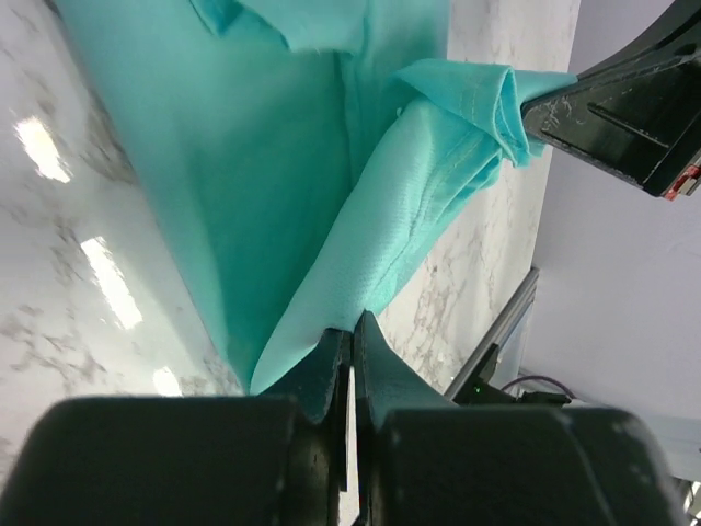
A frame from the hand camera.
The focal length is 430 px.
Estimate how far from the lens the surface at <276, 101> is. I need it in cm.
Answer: About 19.1 centimeters
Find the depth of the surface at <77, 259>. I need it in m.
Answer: About 0.148 meters
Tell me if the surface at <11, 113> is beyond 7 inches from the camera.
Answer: No
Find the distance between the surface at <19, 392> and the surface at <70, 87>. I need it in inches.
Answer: About 4.1 inches
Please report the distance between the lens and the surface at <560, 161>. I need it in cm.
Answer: About 67.9 centimeters
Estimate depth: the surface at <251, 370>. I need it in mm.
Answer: About 228 millimeters
